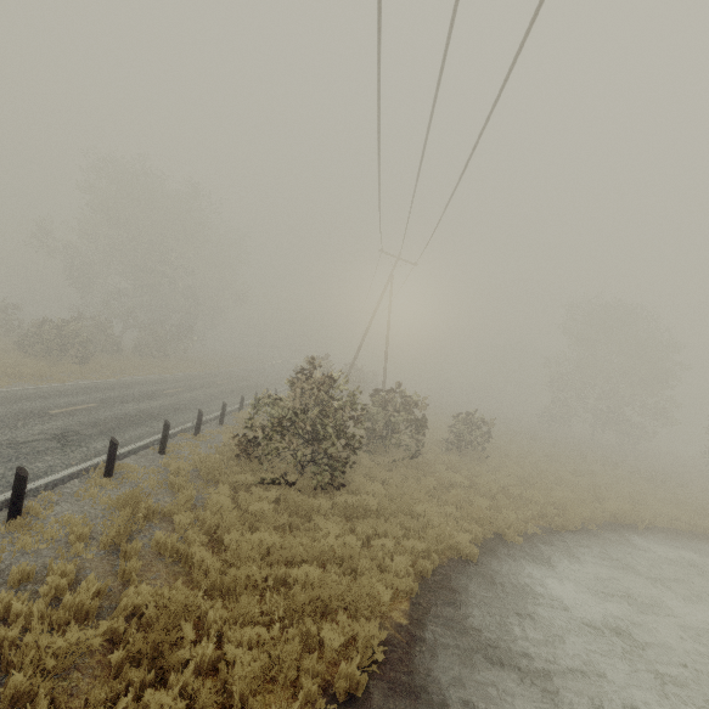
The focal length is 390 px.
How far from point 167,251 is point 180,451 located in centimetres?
2622

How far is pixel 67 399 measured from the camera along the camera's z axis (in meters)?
15.1

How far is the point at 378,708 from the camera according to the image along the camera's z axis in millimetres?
4957

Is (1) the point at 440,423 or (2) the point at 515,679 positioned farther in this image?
(1) the point at 440,423

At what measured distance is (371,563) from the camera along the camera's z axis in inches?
303

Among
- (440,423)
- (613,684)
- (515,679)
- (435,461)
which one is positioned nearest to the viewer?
(515,679)

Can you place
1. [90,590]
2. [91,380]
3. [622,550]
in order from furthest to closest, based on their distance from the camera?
[91,380] → [622,550] → [90,590]

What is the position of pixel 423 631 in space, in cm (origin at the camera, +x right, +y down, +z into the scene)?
(119, 479, 660)

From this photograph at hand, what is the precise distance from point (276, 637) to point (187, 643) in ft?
4.02

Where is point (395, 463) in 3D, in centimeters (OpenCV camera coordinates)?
(171, 457, 1602)

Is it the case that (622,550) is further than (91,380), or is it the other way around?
(91,380)

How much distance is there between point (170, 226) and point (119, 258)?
5944mm

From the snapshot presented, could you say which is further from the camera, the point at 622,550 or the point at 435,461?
the point at 435,461

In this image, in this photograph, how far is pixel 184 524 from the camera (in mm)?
7910

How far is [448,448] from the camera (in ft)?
65.5

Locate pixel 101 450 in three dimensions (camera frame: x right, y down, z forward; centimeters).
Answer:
(-708, 272, 1078)

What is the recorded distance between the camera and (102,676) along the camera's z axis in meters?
4.43

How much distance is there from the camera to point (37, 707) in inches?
142

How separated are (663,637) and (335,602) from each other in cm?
745

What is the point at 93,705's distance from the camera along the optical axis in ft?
13.7

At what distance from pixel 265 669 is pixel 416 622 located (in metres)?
3.03
